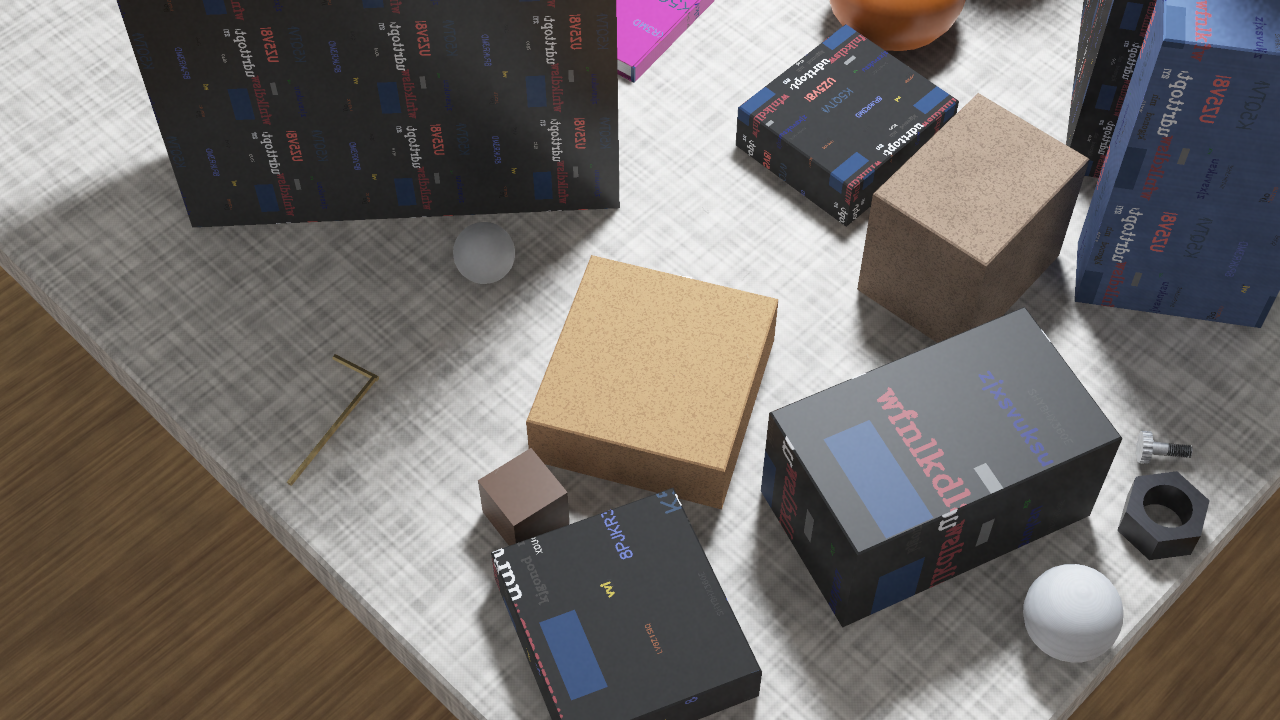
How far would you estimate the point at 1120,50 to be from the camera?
81.3cm

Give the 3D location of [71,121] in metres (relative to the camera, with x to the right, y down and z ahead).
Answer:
(-0.288, -0.121, 0.907)

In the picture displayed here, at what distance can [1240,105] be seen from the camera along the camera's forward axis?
71.9 centimetres

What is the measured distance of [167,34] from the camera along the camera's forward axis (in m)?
0.760

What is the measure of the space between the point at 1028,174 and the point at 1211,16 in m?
0.116

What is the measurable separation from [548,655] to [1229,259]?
35.1 cm

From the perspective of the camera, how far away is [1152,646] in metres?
1.467

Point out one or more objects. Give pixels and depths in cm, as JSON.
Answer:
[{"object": "hex key", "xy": [340, 418], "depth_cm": 80.3}, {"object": "block", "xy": [523, 499], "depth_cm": 75.2}]

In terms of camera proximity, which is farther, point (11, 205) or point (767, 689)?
point (11, 205)

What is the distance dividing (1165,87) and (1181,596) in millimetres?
866

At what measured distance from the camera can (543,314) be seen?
0.839 m

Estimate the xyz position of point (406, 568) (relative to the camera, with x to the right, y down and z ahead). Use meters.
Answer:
(-0.100, 0.089, 0.764)

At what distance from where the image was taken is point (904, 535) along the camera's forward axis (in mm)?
700

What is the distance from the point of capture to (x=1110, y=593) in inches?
28.24

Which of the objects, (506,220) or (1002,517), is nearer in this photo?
(1002,517)

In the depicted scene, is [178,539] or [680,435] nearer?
[680,435]

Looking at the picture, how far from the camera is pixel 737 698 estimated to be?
72.3 cm

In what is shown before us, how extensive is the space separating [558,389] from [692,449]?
0.065 meters
